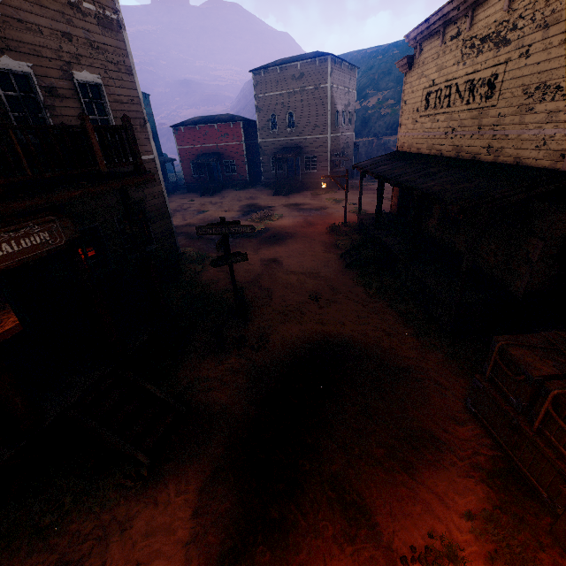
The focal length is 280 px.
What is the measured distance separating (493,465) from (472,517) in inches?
42.8

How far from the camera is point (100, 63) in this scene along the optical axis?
852 cm

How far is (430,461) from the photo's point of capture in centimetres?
511

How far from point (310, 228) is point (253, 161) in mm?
20882

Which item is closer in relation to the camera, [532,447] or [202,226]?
[532,447]

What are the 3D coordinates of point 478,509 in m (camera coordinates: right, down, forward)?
(3.06, 3.55, 4.43)

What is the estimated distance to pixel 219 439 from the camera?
577cm

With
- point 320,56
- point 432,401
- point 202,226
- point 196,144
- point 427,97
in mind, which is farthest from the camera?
point 196,144

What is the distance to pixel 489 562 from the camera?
3887mm

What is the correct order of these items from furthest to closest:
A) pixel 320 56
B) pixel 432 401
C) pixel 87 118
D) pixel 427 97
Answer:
1. pixel 320 56
2. pixel 427 97
3. pixel 432 401
4. pixel 87 118

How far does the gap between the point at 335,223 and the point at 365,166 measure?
5.28m

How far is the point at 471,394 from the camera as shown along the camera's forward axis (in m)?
5.82

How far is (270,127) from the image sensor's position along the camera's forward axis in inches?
1152

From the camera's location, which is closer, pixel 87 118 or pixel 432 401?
pixel 87 118

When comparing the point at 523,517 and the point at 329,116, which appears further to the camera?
the point at 329,116

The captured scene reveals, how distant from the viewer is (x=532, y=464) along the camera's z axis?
459 cm

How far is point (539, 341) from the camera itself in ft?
16.6

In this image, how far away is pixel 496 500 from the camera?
4.52 m

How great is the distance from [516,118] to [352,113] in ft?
91.6

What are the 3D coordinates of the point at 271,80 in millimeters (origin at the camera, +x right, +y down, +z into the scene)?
(-1062, -19499, 27188)

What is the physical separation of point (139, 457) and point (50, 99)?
8989 millimetres

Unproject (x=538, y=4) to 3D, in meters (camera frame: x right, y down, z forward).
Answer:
(5.98, -6.51, 6.63)

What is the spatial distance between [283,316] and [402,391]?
4.32 meters
